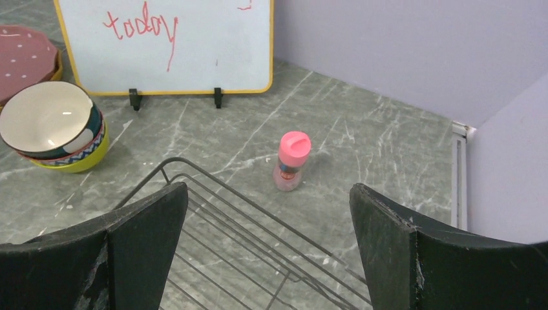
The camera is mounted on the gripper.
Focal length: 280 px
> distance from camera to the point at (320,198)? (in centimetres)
47.9 centimetres
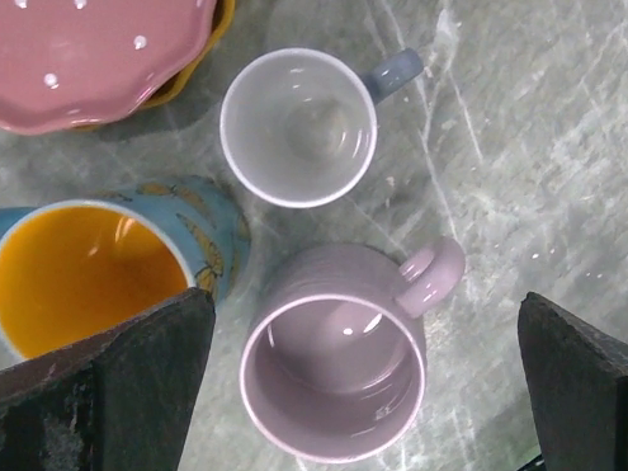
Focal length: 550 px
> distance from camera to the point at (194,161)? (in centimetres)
34.0 centimetres
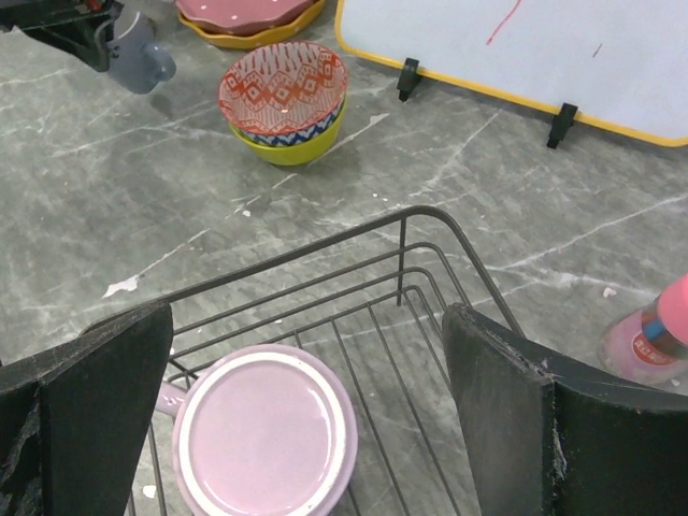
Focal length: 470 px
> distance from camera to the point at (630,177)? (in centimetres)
41.9 centimetres
